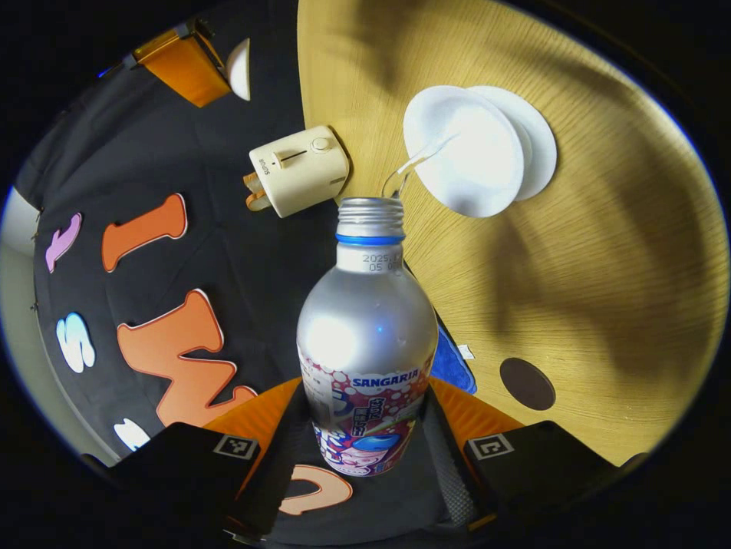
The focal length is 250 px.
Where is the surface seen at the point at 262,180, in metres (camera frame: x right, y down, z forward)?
(-0.167, -0.175, 0.350)

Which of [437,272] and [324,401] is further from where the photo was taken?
[437,272]

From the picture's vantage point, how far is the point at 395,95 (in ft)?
0.63

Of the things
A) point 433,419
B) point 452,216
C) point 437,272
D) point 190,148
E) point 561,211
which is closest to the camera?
point 433,419

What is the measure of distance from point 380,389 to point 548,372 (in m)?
0.21

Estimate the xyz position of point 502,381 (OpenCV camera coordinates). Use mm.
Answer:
(193, 168, 274)

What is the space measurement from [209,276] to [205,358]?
0.21 m

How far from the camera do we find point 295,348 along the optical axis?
476 mm

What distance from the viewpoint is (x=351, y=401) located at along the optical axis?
0.297 ft

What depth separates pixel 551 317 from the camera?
16.7cm

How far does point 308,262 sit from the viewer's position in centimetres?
54.2

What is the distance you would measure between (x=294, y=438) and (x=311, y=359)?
4.8 cm

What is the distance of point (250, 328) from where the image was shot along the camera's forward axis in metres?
0.47

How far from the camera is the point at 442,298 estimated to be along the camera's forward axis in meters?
0.35

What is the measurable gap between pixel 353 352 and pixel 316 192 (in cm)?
43.0

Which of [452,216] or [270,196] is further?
[270,196]

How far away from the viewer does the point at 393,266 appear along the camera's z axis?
0.10m

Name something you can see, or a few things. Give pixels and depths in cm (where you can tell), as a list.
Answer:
- silver water bottle [366, 329]
- white teacup [467, 160]
- white saucer [538, 144]
- dark round coaster [527, 383]: 22.4 cm
- wooden table [601, 253]
